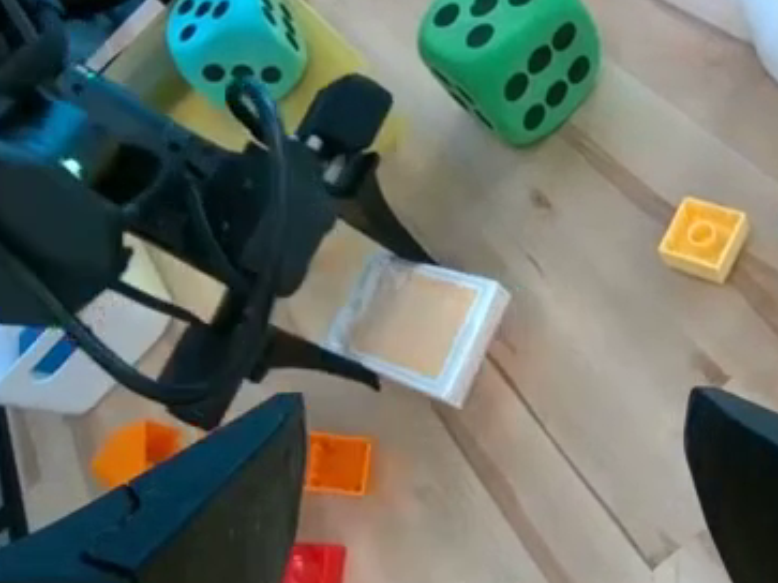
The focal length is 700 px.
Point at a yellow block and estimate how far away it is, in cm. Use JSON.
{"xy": [708, 232], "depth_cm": 34.3}
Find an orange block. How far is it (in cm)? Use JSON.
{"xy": [341, 453], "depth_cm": 39.8}
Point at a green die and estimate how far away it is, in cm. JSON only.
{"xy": [506, 26], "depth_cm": 37.5}
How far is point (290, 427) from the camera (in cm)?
9.6
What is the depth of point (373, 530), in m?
0.39
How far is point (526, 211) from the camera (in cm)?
42.3
